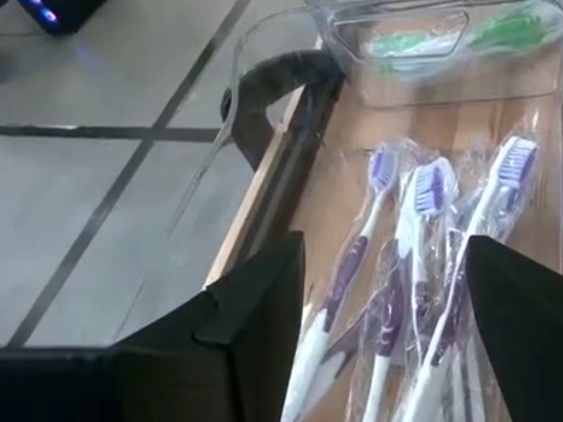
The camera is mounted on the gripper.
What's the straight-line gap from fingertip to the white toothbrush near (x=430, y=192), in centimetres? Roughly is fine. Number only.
15
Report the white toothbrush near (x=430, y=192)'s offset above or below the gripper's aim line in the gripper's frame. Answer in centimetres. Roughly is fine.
down by 4
